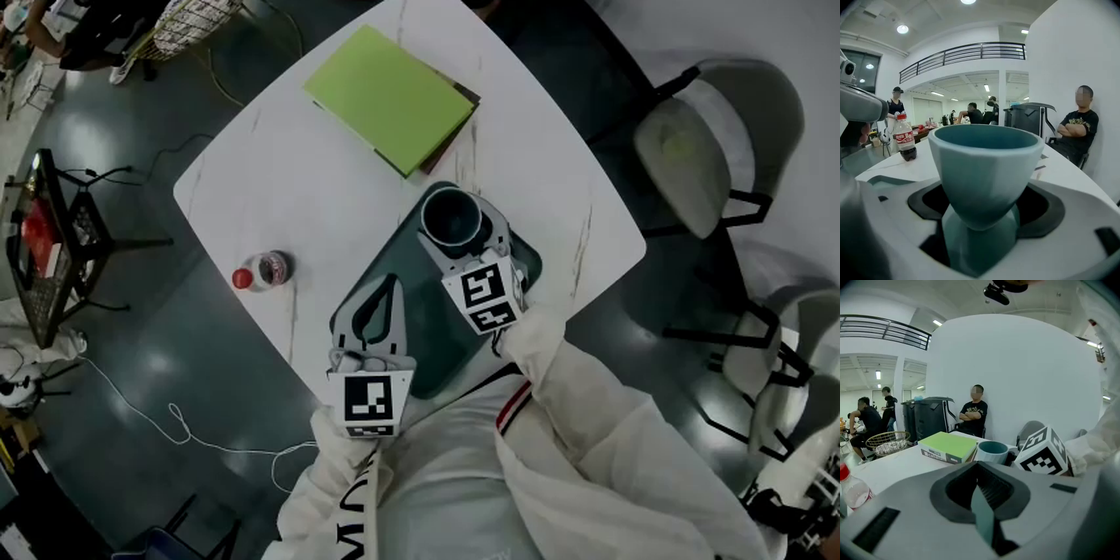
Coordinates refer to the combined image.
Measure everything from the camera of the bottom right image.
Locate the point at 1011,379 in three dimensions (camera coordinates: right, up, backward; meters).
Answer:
(0.471, 0.604, -1.119)

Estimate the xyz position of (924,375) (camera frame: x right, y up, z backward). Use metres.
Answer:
(-2.759, 2.258, -3.330)

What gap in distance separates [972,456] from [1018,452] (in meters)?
0.19

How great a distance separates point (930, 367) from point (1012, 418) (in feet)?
8.69

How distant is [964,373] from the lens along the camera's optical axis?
1471 millimetres

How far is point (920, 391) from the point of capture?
604.7 centimetres

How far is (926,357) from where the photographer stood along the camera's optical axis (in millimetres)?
2042

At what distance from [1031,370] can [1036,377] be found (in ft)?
0.38

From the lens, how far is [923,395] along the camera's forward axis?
6086mm

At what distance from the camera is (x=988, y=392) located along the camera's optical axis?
1.32 m

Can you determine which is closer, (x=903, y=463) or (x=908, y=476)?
(x=908, y=476)

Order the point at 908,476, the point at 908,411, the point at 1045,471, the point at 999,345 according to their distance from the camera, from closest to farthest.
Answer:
the point at 1045,471, the point at 908,476, the point at 999,345, the point at 908,411

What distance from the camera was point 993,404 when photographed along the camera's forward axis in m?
1.31

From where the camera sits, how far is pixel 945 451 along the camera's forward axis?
0.27 meters

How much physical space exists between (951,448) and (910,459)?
207 mm

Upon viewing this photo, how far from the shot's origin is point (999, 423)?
4.312ft

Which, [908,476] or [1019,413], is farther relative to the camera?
[1019,413]
